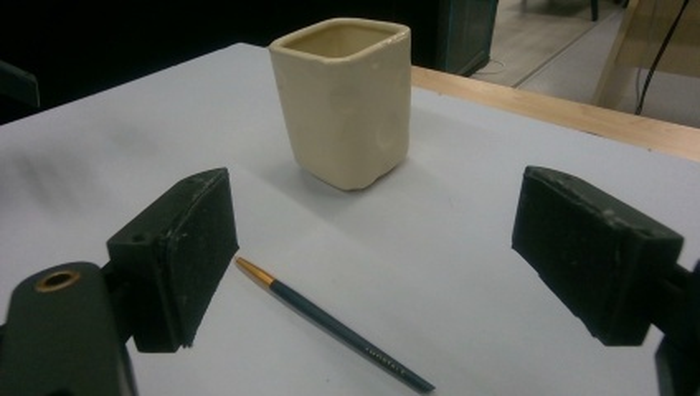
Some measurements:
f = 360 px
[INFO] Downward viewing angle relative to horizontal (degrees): 40°
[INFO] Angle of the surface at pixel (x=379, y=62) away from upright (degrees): 4°
